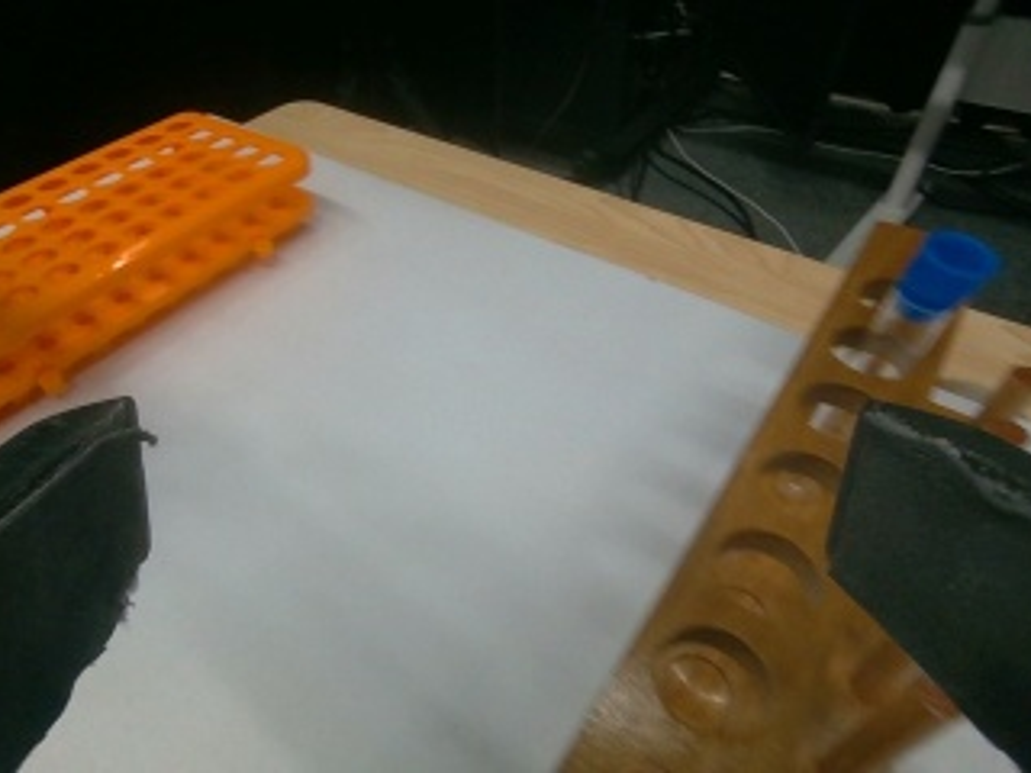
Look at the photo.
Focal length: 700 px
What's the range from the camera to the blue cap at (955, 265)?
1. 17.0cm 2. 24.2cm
1
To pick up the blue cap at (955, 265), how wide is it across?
1.6cm
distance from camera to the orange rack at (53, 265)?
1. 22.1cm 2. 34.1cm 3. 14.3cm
2
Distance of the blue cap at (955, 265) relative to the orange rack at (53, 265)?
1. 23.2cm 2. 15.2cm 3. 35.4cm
3
